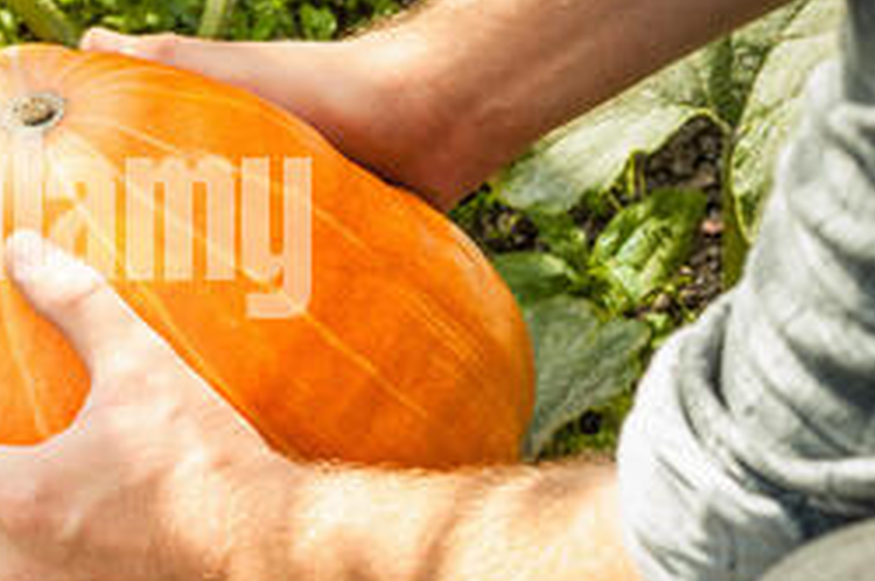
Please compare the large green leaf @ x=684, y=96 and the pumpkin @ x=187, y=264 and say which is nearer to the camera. The pumpkin
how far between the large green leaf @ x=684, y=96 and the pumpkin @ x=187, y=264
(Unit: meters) 0.279 meters
